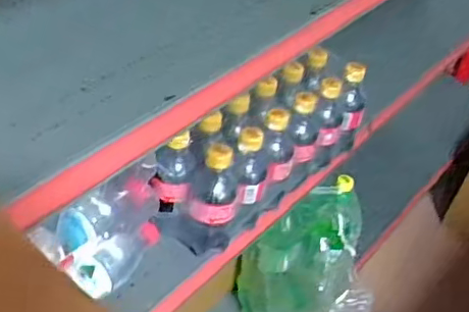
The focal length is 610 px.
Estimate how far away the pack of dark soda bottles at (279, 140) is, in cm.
86.9
